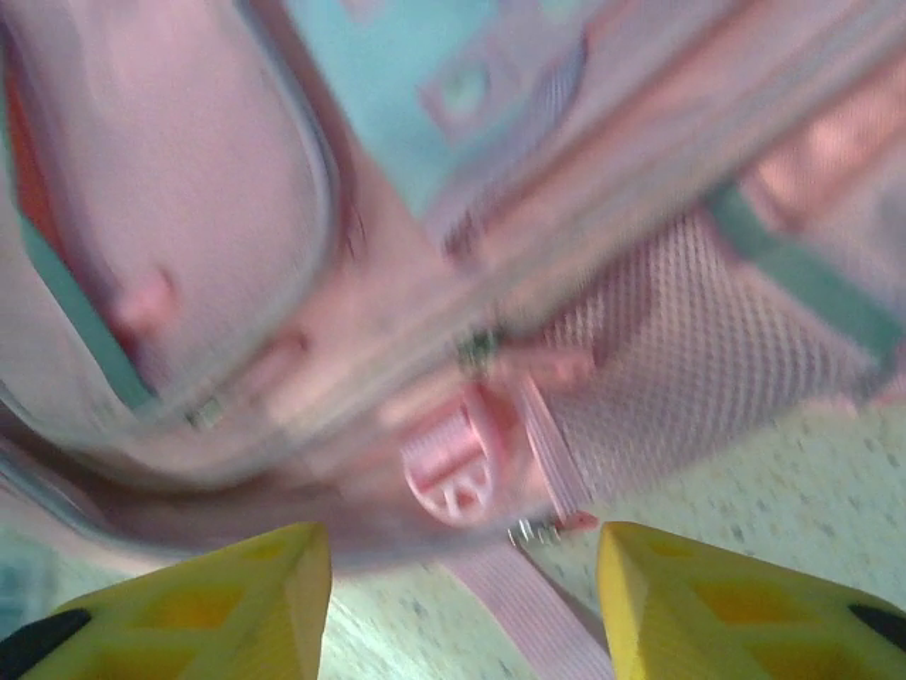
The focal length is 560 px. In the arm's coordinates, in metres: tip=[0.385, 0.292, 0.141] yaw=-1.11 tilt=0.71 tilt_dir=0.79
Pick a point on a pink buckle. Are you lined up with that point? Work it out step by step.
Pink buckle: pixel (450, 468)
Going straight down, the gripper lands at: (530, 512)
Offset right in the picture: about -0.023 m
Offset up in the picture: about 0.014 m
Picture right, in the arm's axes = (cos(yaw), sin(yaw)) = (cos(-1.11), sin(-1.11)) = (0.445, -0.896)
Picture up, in the arm's axes = (-sin(yaw), cos(yaw)) = (0.896, 0.445)
Move = offset right * picture right + offset up * picture up = -0.023 * (0.445, -0.896) + 0.014 * (0.896, 0.445) = (0.002, 0.027) m
Target = tip + move = (0.385, 0.292) + (0.002, 0.027) = (0.387, 0.319) m
Length of the move = sqrt(0.002^2 + 0.027^2) = 0.027 m
Lined up (within 0.02 m)? 0.027 >= 0.02, so no
